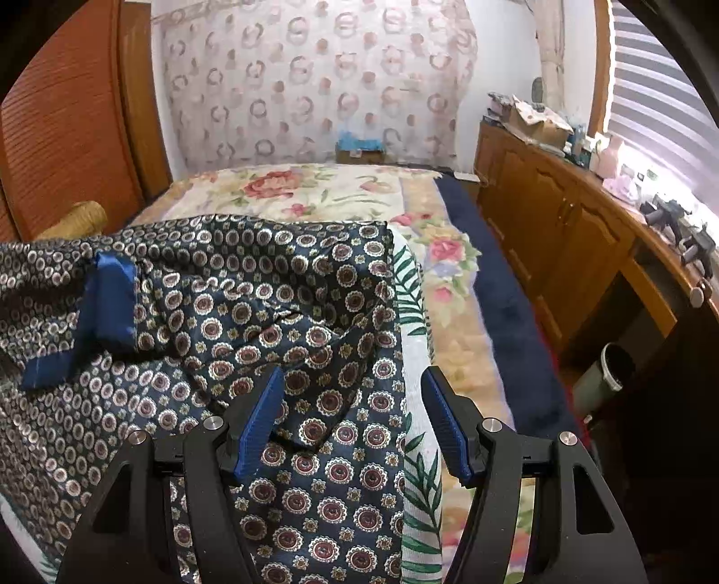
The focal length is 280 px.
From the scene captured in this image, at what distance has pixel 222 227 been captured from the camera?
224 millimetres

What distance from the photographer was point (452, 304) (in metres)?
0.586

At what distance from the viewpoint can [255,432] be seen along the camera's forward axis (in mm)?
75

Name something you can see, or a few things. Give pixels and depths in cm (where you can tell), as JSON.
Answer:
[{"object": "garment", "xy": [277, 323], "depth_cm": 17.7}, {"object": "bin", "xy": [601, 377]}, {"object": "cluttered wooden cabinet", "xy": [562, 225], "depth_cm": 91.8}]

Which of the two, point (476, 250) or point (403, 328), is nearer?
point (403, 328)

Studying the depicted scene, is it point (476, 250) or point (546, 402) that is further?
point (476, 250)

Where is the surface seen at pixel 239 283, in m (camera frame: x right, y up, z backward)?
(-0.088, 0.011, -0.206)

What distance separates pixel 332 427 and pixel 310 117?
1.997 meters

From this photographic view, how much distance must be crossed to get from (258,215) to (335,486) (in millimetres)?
910

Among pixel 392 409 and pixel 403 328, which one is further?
pixel 403 328

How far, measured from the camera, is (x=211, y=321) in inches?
6.80

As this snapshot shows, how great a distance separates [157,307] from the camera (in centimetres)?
17.9

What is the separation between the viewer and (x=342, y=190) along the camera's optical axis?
3.385 ft

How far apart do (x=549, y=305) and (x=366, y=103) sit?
1.656 metres

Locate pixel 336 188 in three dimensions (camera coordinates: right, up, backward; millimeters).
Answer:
(-61, 441, -1055)

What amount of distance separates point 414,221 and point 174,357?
809mm

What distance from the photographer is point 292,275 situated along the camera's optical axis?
0.658 ft

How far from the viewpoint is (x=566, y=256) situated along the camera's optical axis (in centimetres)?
90.4
